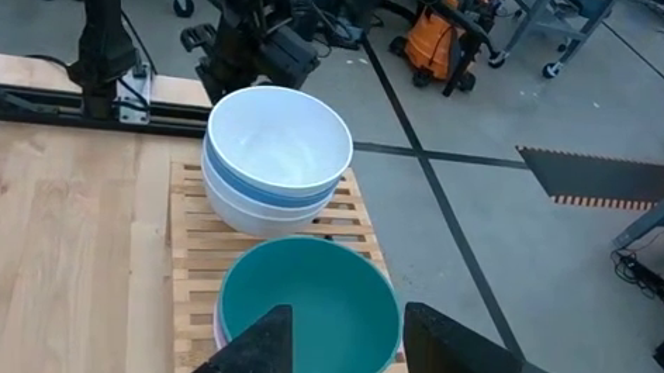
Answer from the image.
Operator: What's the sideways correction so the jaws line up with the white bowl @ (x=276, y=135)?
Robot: I'd say 4 cm left.
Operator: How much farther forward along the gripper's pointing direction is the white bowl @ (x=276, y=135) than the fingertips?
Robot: Around 44 cm forward.
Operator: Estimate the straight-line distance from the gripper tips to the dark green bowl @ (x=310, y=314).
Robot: It's 30 cm.
